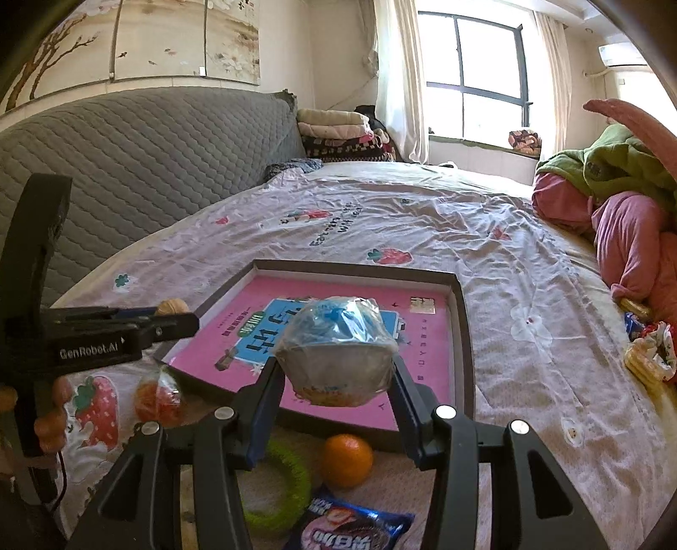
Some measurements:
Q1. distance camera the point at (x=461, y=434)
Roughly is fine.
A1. 6 cm

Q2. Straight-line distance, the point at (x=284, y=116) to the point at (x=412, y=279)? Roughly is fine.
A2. 162 cm

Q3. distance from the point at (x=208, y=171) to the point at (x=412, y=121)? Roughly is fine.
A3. 204 cm

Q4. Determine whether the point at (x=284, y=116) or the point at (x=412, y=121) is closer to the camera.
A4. the point at (x=284, y=116)

